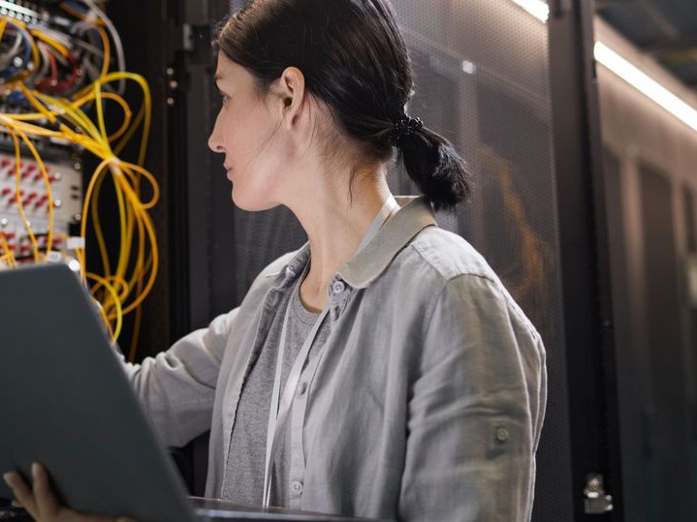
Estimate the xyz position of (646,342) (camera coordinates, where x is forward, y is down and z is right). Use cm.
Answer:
(796, 83, 302)

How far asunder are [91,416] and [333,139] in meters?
0.59

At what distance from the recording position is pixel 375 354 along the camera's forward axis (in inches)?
40.1

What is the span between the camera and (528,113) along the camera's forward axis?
1.52 metres

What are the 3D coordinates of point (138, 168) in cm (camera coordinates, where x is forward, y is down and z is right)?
(166, -21, -47)

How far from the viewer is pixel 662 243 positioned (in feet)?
25.7

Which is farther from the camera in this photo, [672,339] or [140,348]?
[672,339]

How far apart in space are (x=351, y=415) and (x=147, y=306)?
0.80m

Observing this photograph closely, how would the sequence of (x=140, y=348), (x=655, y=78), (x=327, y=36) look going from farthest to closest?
(x=655, y=78) > (x=140, y=348) > (x=327, y=36)

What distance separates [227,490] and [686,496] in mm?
8920

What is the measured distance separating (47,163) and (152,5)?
43 centimetres

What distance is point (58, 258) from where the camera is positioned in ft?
5.06

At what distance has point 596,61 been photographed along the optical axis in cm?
157

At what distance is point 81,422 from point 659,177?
798 cm

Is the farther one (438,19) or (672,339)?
(672,339)

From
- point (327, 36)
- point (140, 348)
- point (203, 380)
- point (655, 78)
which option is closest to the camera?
point (327, 36)

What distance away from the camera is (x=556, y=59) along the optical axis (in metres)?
1.54

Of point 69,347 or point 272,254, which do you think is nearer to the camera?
point 69,347

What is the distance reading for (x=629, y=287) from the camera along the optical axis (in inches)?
310

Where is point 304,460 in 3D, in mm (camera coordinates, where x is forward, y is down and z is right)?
(1045, 276, -61)

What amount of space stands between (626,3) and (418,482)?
18.6 feet

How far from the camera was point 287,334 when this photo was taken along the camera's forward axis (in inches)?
48.1

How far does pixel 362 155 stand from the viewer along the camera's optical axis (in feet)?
3.87
